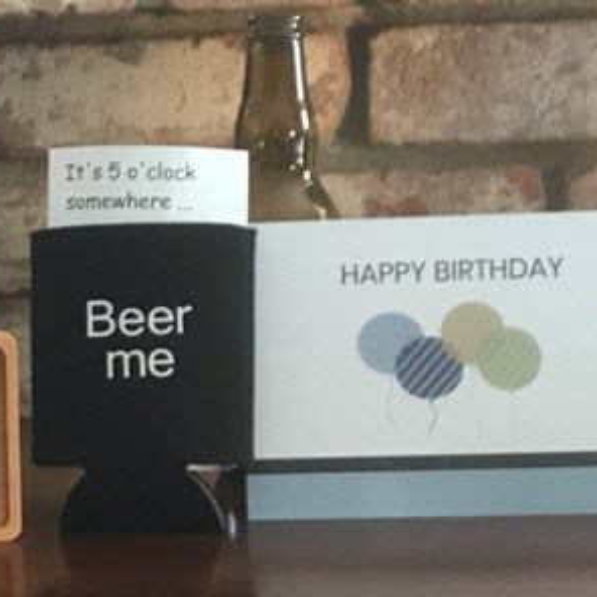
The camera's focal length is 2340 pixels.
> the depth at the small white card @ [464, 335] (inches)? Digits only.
41.0
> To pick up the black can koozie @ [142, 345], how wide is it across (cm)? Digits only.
9.6
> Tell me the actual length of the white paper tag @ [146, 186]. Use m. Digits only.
0.089
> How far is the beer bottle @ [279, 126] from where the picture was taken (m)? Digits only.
1.151
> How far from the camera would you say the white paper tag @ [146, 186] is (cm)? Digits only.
103.8
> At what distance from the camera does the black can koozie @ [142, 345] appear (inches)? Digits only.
40.4
